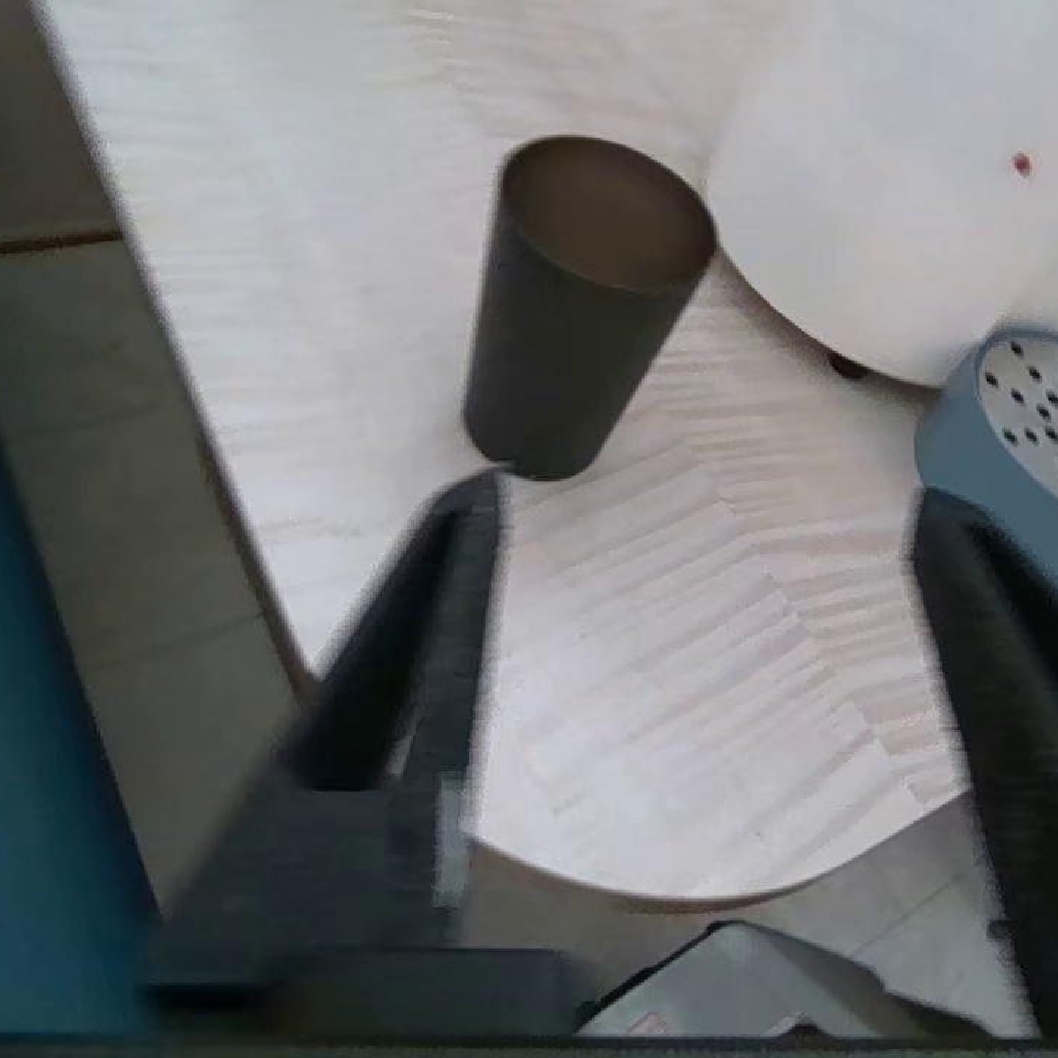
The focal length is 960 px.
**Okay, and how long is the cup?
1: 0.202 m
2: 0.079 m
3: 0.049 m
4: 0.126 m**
4

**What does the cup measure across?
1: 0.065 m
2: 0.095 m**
1

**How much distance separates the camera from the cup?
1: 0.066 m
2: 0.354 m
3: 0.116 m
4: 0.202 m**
2

